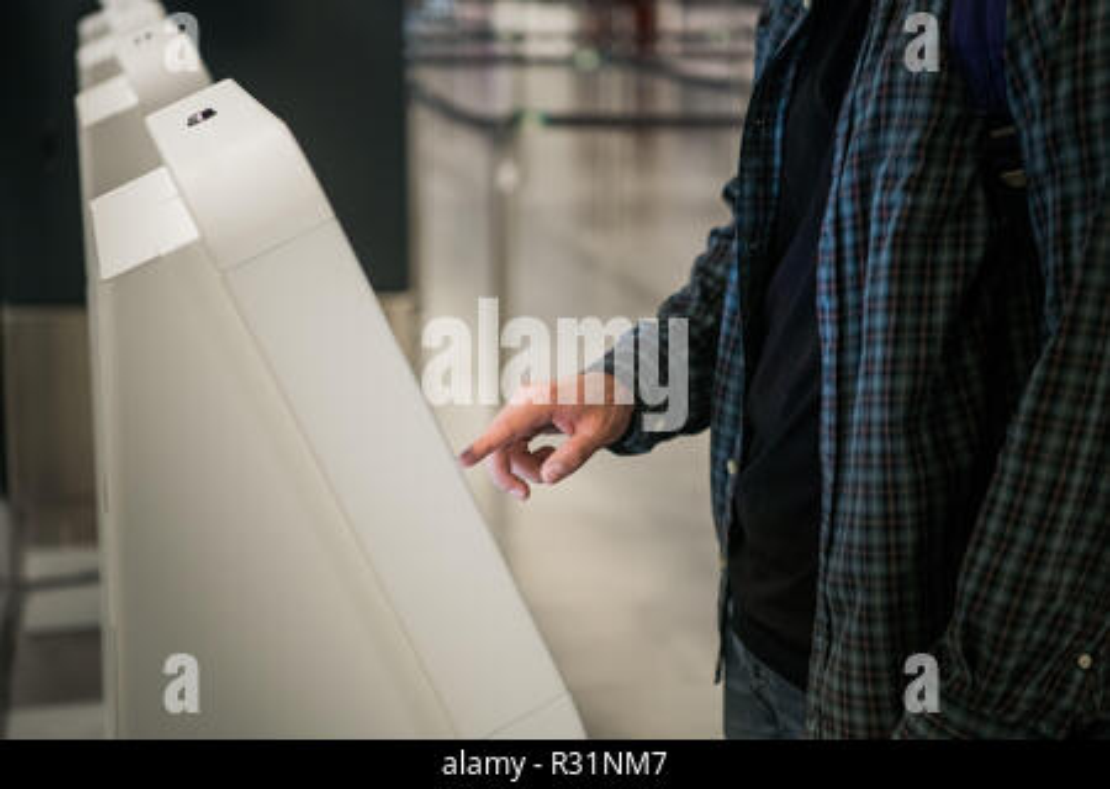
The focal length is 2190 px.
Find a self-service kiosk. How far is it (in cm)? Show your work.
Pixel: (282, 467)
Opposite edges: (134, 87), (381, 733)
Apparent size = sqrt((381 - 134)**2 + (733 - 87)**2) = 692 px
True size ~ 70.0 cm
Depth = focal length * true size / apparent size = 2190 * 70.0 / 692 = 221.5 cm
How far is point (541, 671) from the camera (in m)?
2.138
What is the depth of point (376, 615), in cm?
219.4
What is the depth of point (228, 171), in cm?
213.8
